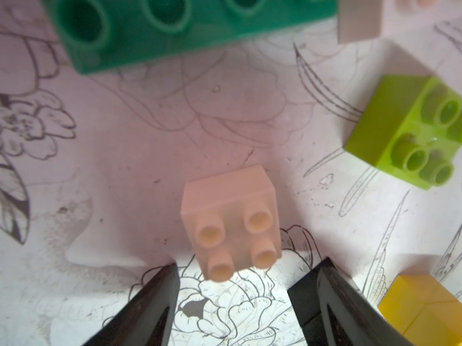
<question>If you guide a person sharing the camera's view toward the lime brick at pixel (414,130) by clock directions, with 12 straight ahead, is it closer to 9 o'clock or 3 o'clock?</question>
<answer>3 o'clock</answer>
<question>Measured horizontally, which side edge of the photo is a longer distance from the lime brick at pixel (414,130): right or left?</question>
<answer>left</answer>
<question>Turned a quarter turn counterclockwise, would the long dark green brick at pixel (191,23) sit above the yellow brick at pixel (430,311) in the picture?</question>
<answer>no</answer>
<question>Of the yellow brick at pixel (430,311) or the white brick at pixel (230,213), which one would someone be wrong to call the one on the left in this photo?</question>
<answer>the yellow brick</answer>
<question>With scissors working up from the picture's bottom, which of the long dark green brick at pixel (191,23) or the white brick at pixel (230,213) do they reach first?</question>
<answer>the white brick</answer>
